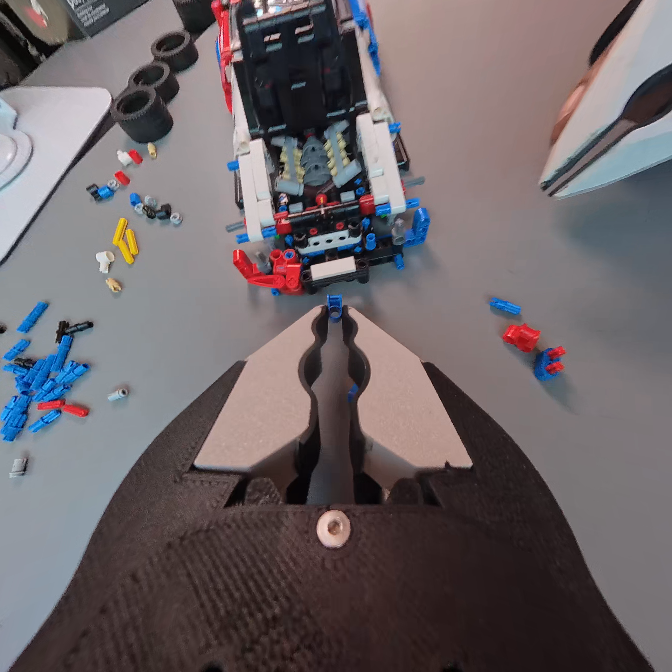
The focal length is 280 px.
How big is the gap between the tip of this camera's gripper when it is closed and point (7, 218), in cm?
30.3

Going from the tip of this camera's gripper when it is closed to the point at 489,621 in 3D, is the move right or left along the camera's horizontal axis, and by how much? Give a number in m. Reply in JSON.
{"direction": "right", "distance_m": 0.022}

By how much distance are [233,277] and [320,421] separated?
0.114 m

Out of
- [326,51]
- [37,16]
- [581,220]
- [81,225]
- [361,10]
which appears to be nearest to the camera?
[326,51]

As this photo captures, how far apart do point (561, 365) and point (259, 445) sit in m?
0.142

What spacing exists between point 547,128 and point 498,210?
0.081m

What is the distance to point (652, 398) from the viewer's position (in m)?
0.137

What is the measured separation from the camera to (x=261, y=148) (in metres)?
0.168

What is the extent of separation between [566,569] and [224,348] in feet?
0.563

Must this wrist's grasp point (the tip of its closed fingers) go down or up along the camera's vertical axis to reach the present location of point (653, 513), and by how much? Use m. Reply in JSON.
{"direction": "down", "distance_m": 0.091}

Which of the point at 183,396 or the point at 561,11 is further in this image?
the point at 561,11

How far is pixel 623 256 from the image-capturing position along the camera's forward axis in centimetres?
16.3

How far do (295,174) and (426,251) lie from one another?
0.094 metres

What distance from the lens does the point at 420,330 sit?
16.4 centimetres

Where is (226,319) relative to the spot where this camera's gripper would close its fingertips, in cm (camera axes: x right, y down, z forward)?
(-7.1, 0.4, 3.1)

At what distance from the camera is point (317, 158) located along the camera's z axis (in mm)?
173

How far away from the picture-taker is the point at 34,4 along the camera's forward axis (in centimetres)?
31.0

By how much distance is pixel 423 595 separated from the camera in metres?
0.043

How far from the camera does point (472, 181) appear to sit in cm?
19.5

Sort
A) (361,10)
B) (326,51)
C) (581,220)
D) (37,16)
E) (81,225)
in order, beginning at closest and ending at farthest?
(326,51) → (581,220) → (361,10) → (81,225) → (37,16)

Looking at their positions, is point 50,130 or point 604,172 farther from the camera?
point 50,130

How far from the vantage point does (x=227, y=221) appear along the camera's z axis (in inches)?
8.33

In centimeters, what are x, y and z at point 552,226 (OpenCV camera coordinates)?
(13.4, -6.8, 17.5)

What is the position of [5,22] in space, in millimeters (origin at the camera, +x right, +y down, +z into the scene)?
(-1577, -1493, 1343)

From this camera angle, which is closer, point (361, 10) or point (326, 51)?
point (326, 51)

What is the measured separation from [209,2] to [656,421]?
20.15 inches

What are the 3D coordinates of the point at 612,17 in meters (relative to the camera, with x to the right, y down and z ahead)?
(0.225, -0.260, 0.230)
